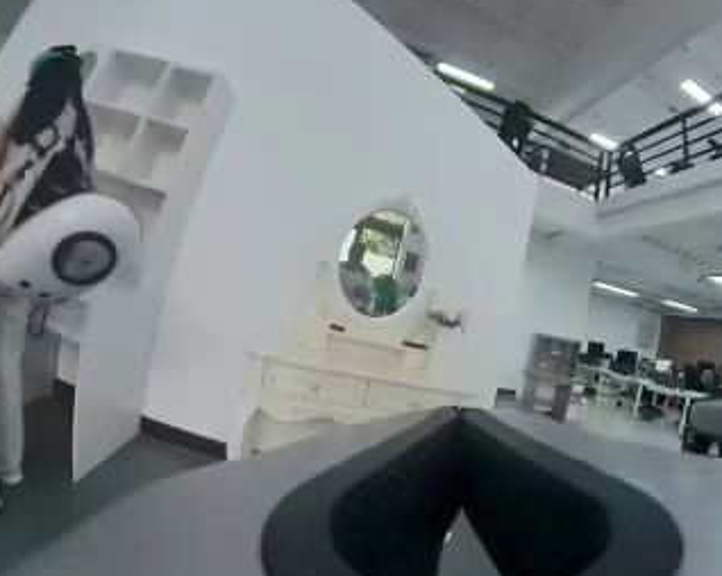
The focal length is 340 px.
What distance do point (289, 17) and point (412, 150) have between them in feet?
3.745

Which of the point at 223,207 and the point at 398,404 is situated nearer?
the point at 398,404

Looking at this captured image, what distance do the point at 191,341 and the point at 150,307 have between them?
264 millimetres

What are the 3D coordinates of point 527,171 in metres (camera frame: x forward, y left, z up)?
(1.811, -0.982, 0.702)

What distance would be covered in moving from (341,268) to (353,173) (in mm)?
501

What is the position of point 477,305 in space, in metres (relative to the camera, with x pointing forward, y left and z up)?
(1.789, -0.623, -0.102)

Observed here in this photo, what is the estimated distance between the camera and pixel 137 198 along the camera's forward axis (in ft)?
5.101

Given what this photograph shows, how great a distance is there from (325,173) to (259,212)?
38.8 cm

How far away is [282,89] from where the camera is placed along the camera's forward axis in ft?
5.731

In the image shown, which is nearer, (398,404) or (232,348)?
(398,404)

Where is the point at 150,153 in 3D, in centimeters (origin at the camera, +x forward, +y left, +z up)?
(155.3, 104.8, 61.6)

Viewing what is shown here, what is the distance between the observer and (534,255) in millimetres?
3921

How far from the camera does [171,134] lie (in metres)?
1.552

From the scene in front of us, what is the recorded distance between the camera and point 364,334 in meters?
1.769

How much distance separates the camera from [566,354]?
12.767 ft

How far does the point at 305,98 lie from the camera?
1.751m

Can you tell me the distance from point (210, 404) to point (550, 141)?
12.864 feet

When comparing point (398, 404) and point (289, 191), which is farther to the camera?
point (289, 191)

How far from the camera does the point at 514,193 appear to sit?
5.905ft

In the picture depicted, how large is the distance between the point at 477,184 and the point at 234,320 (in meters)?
1.483

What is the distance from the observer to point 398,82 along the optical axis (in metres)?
1.764
